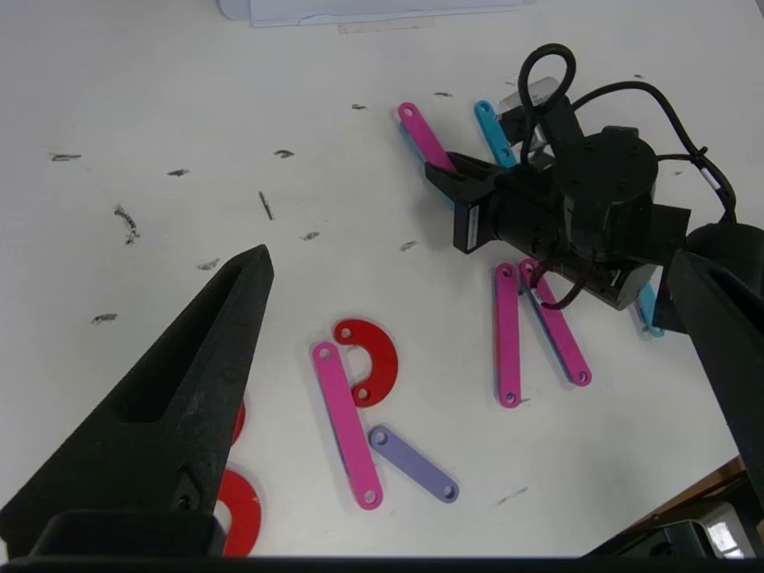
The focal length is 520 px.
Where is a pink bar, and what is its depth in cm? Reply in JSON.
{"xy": [508, 285], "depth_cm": 47.1}
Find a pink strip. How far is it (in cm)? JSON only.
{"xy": [352, 442], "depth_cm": 38.9}
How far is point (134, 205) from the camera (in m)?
0.39
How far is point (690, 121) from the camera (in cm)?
63.1
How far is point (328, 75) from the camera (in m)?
0.47
